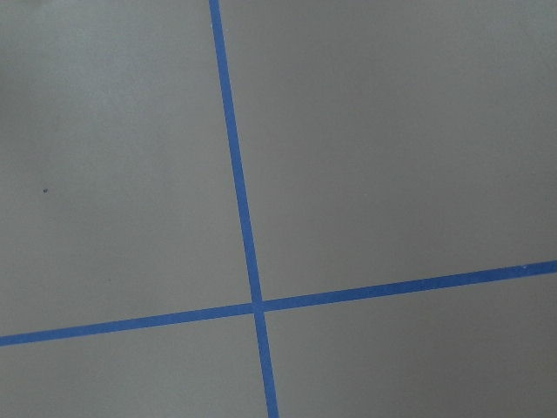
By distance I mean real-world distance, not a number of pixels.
Measured point to point, the point at (89, 118) and the point at (392, 394) are 40.5cm apart.
Between the point at (102, 116) and the point at (299, 251), the distance is 25.3cm.
Along the camera's viewing axis, the point at (392, 394) is 35.6cm out.
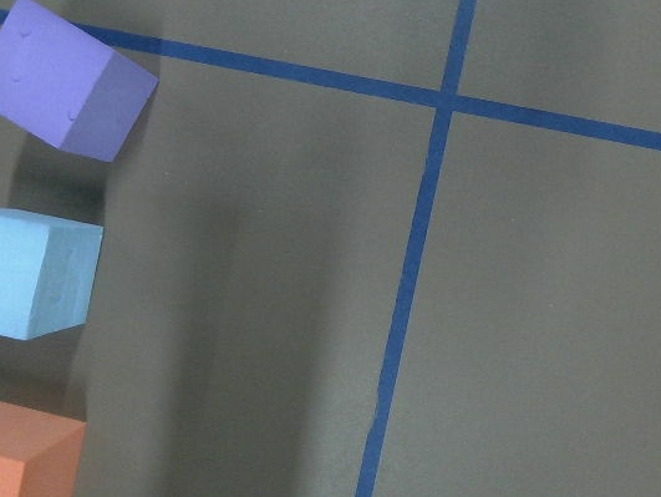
Measured point to point, the point at (457, 333) and the point at (639, 172) are 14.5cm apart.
Between the point at (47, 268) and the point at (16, 360), the distance is 9.8cm.
Along the camera's viewing axis, the point at (1, 155) is 36.9cm out.
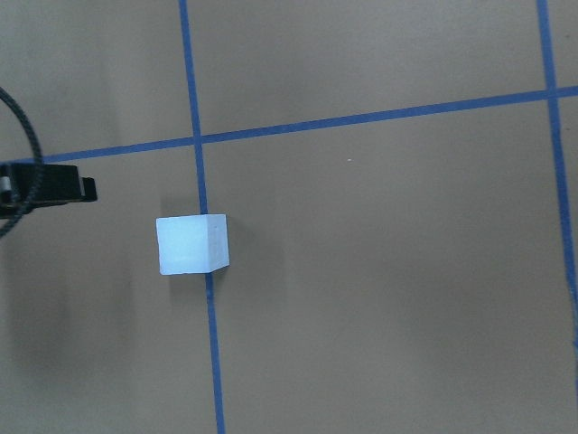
Measured point to point, the point at (101, 263) and the point at (532, 363) are 50.3cm apart.
Between the point at (367, 412) and the point at (306, 84), the distance is 37.2cm.
Along the camera's viewing axis, the point at (101, 263) is 52.0cm out.
